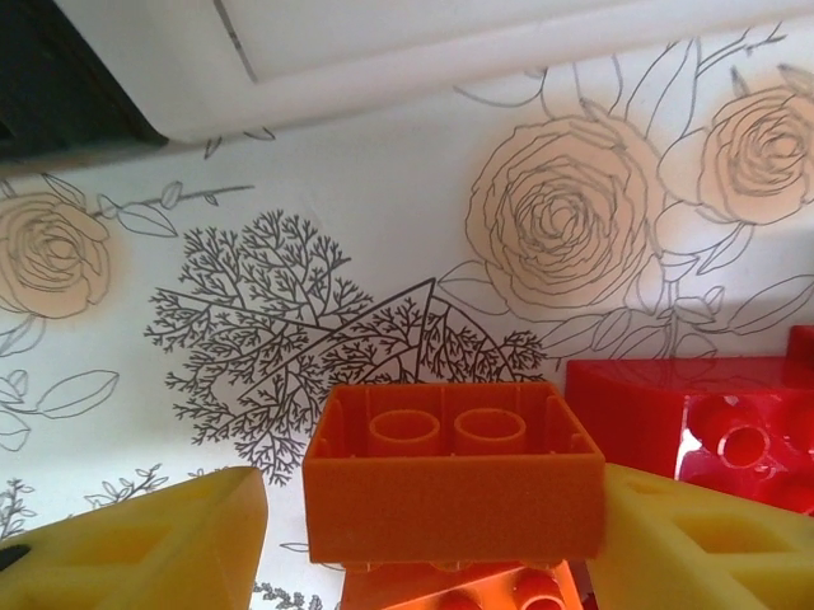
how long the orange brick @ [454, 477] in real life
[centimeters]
Approximately 4.8 cm
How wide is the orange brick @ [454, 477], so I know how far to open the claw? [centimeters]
Approximately 3.3 cm
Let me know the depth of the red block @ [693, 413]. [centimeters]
Approximately 8.9 cm
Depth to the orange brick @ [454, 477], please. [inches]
Approximately 3.0 in
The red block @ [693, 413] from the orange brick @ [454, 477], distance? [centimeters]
Approximately 4.6 cm
